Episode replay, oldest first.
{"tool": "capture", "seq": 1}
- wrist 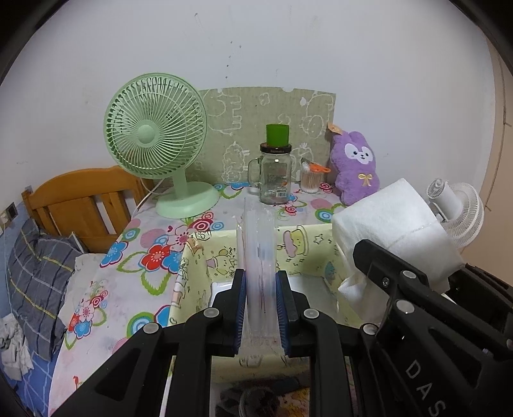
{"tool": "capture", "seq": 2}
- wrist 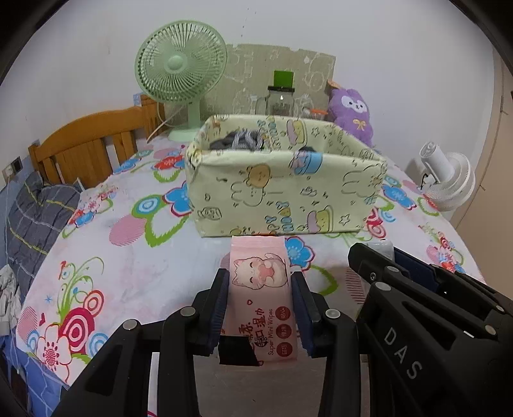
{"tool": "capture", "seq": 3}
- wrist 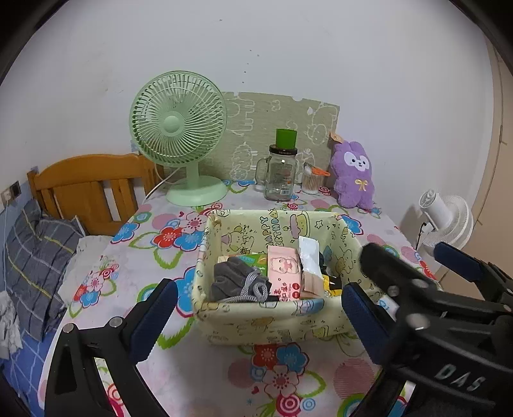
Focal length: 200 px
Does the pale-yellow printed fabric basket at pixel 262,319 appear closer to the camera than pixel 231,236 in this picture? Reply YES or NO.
YES
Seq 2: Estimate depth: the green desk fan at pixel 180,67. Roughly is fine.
29 cm or so.
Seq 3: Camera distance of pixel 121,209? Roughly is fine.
Approximately 63 cm.
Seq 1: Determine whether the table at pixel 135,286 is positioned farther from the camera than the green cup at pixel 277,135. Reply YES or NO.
NO
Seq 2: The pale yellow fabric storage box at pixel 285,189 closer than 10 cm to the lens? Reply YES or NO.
NO
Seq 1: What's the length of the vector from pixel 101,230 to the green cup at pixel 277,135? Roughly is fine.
That's roughly 76 cm.
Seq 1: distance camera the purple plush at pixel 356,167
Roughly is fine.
44 cm or so.
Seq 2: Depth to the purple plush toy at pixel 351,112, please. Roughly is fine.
That's 46 cm.
